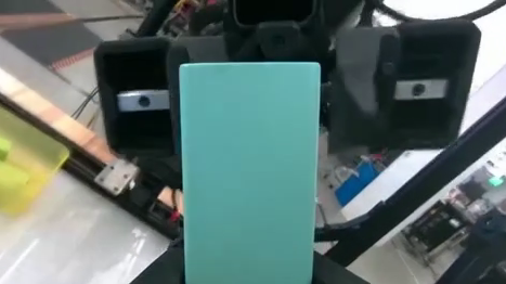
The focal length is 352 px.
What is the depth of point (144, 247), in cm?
59.2
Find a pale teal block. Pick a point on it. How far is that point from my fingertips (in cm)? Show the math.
Where the fingertips would meet: at (241, 257), depth ≈ 11.0 cm
Pale teal block: at (249, 182), depth ≈ 7.6 cm
Forward = object depth - fingertip depth = 7.6 - 11.0 = -3.4 cm
Right of the fingertips ≈ -0.1 cm
Down from the fingertips ≈ -2.2 cm
Straight-line distance = √(forward² + right² + down²) = √((-3.4)² + (-0.1)² + (-2.2)²) = 4.1 cm
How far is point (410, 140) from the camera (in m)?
0.17
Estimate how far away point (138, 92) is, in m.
0.18
